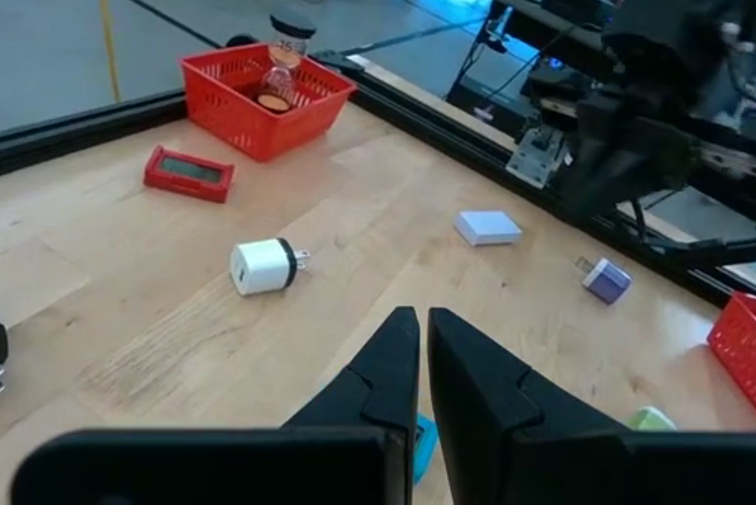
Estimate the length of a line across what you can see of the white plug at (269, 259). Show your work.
Real span ≈ 3.3 cm
Opposite edges: (266, 239), (274, 290)
Span in pixels = √((274 − 266)² + (290 − 239)²) = 52 px
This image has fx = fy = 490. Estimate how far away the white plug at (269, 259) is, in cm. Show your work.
Distance = focal length × real span ÷ span in pixels = 490 × 3.3 ÷ 52 = 31.1 cm
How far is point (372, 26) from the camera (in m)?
4.039
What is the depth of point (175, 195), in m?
0.371
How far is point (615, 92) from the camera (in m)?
0.313
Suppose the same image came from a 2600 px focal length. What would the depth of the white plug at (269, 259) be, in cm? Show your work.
Distance = focal length × real span ÷ span in pixels = 2600 × 3.3 ÷ 52 = 165.0 cm
